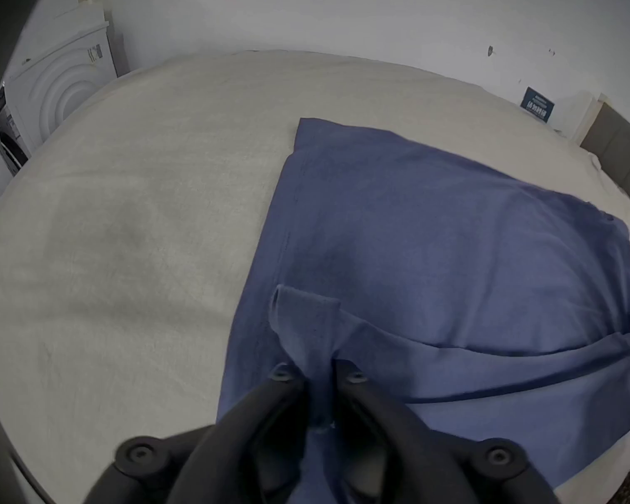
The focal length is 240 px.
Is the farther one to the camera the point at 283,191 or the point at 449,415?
the point at 283,191

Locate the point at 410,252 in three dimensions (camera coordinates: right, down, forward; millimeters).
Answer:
(72, 0, 169)

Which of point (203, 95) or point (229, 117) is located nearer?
point (229, 117)

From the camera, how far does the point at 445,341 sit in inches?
5.45

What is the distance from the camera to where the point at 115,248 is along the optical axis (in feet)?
0.498

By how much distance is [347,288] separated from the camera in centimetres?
15.4

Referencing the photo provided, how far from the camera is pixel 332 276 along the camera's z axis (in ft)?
0.518

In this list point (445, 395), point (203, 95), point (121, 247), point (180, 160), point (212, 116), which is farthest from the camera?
point (203, 95)

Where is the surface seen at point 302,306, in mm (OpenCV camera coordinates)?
(-7, 32, 137)

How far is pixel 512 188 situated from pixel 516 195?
1.2cm

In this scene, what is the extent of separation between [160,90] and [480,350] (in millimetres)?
677

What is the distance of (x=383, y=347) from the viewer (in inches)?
5.39

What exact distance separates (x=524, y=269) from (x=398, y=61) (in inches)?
34.27

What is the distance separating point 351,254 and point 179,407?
0.149 meters

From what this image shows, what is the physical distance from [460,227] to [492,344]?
105 millimetres

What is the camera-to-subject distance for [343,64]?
1.547ft

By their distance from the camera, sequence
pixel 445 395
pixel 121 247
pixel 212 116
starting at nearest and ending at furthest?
pixel 445 395
pixel 121 247
pixel 212 116

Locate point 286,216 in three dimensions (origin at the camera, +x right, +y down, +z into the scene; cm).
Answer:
(-2.2, -2.7, 17.8)

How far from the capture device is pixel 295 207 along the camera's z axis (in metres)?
0.186

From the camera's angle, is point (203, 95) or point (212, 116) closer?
point (212, 116)

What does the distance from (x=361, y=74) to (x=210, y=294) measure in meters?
0.518

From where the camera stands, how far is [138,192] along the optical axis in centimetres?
18.6

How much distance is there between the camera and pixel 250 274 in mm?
143
